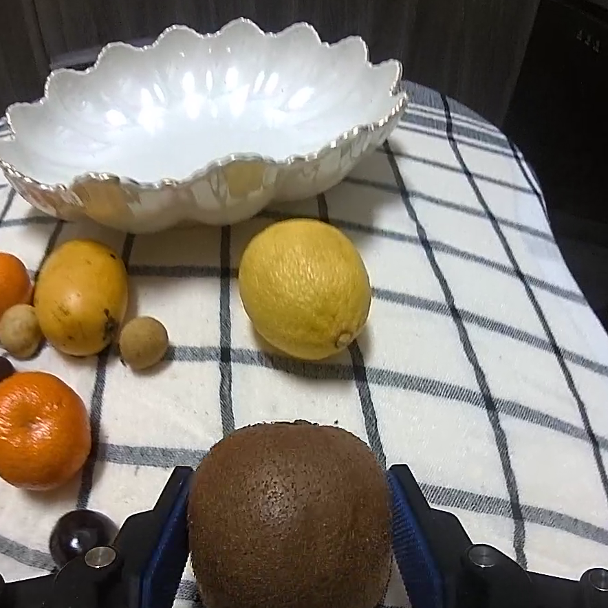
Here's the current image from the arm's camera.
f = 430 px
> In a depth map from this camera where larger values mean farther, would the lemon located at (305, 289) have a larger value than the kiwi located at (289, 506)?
Yes.
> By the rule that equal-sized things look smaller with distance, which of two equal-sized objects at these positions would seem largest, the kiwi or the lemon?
The kiwi.
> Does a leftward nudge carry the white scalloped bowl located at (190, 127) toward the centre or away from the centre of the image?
Away from the centre.
